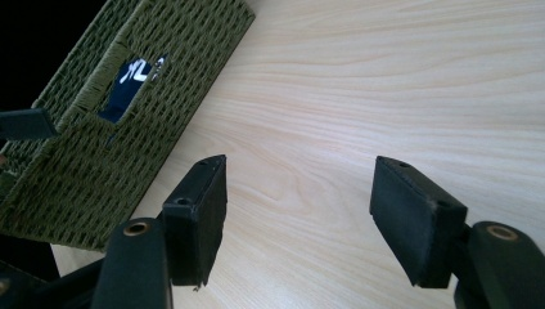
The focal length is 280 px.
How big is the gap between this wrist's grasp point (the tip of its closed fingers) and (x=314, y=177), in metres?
0.110

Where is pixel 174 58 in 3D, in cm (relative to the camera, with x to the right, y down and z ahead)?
(-12.0, -11.7, 34.2)

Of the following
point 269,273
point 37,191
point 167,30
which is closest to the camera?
point 269,273

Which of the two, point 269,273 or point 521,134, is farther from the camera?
point 269,273

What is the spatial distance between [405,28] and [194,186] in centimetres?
23.0

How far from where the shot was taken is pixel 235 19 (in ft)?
1.244

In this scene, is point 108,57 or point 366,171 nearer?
point 366,171

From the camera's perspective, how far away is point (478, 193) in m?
0.151

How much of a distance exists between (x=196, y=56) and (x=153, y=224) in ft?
1.085

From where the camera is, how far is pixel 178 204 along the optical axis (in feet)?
0.222

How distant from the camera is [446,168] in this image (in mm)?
166

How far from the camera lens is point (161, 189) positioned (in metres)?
0.343

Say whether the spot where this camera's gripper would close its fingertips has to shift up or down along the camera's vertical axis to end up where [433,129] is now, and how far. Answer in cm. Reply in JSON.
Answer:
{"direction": "up", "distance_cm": 2.3}

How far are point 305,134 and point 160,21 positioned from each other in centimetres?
22.3

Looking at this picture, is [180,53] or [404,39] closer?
[404,39]

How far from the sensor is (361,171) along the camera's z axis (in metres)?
0.198

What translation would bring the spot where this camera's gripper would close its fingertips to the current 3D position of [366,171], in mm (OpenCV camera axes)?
(57, 6, 83)

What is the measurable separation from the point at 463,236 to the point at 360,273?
0.113 metres

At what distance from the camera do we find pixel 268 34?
14.07 inches

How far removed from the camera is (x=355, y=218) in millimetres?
186

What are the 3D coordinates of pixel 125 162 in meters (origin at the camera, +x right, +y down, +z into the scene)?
(-0.175, 0.010, 0.331)

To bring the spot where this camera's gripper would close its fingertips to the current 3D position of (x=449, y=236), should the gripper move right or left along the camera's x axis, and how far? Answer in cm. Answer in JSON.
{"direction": "right", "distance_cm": 3.4}

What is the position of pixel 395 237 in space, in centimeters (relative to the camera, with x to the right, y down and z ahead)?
(3.7, 2.5, 8.4)

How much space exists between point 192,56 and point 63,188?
0.211 meters

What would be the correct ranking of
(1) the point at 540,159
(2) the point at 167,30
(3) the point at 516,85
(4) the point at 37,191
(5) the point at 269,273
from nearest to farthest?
(1) the point at 540,159 → (3) the point at 516,85 → (5) the point at 269,273 → (4) the point at 37,191 → (2) the point at 167,30

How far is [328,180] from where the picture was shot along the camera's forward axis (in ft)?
0.689

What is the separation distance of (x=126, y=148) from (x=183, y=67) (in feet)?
0.396
